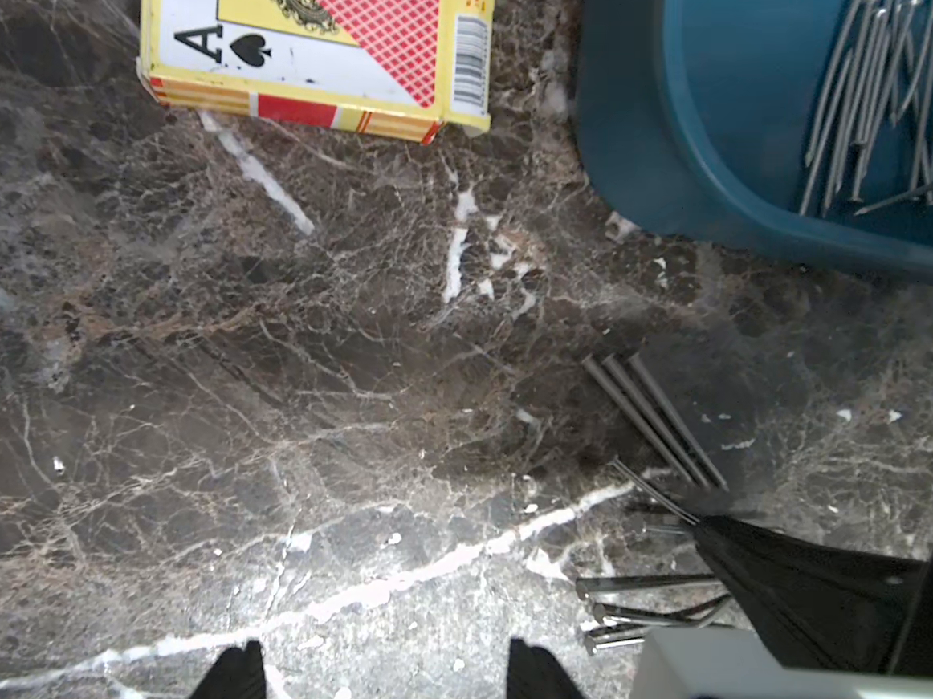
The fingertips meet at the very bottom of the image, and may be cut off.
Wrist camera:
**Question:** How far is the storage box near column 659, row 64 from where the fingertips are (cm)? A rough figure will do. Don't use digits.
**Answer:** fifteen centimetres

